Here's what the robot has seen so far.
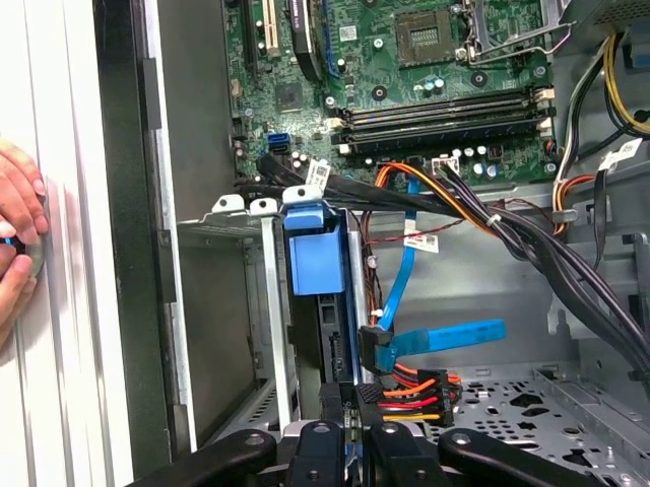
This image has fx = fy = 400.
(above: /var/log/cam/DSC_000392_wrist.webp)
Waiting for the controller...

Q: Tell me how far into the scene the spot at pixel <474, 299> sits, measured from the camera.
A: 31.8 centimeters
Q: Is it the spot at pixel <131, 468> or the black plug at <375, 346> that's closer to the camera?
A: the black plug at <375, 346>
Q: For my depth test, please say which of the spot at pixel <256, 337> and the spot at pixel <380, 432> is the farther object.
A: the spot at pixel <256, 337>
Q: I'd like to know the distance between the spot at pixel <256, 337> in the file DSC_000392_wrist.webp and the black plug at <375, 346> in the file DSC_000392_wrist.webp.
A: 21.7 centimeters
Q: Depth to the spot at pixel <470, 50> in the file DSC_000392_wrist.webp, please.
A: 30.0 centimeters
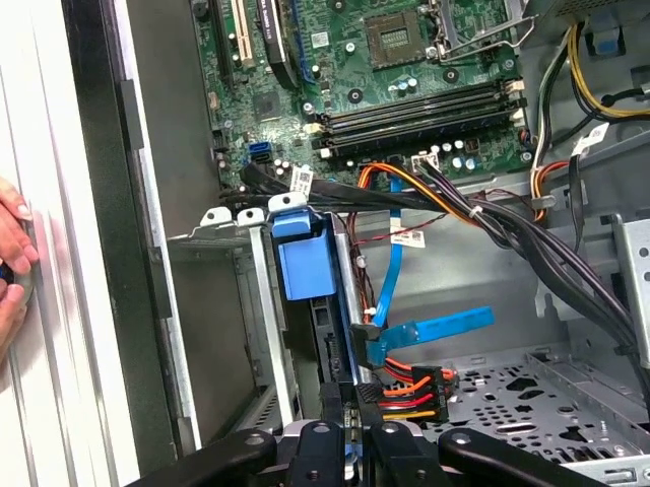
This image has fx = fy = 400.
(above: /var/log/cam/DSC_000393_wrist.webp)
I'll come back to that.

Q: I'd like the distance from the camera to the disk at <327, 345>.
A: 18.5 centimeters
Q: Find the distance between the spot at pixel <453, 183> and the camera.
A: 30.9 centimeters
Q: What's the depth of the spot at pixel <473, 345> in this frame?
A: 32.6 centimeters
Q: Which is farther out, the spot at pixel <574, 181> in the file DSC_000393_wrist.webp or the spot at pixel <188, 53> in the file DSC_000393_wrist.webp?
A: the spot at pixel <188, 53> in the file DSC_000393_wrist.webp
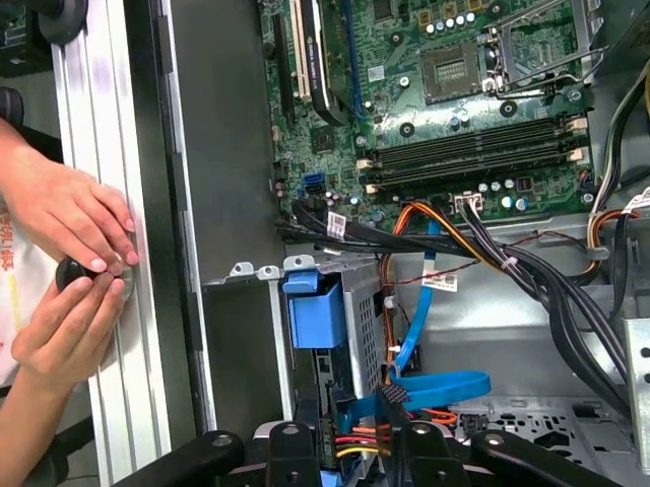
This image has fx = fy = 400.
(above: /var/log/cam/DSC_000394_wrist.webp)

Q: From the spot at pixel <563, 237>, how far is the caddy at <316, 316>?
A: 20.1 centimeters
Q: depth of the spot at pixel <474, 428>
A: 28.3 centimeters
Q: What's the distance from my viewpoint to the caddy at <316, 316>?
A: 20.3 centimeters
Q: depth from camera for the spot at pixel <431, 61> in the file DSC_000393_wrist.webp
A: 31.1 centimeters
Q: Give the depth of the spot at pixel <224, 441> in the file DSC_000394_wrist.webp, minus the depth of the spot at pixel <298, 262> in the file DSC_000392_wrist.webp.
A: -7.1 centimeters
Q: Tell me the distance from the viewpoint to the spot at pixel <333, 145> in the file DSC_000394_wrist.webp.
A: 34.3 centimeters
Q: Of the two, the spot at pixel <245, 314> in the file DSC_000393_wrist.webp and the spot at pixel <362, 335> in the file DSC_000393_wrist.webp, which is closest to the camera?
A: the spot at pixel <362, 335> in the file DSC_000393_wrist.webp
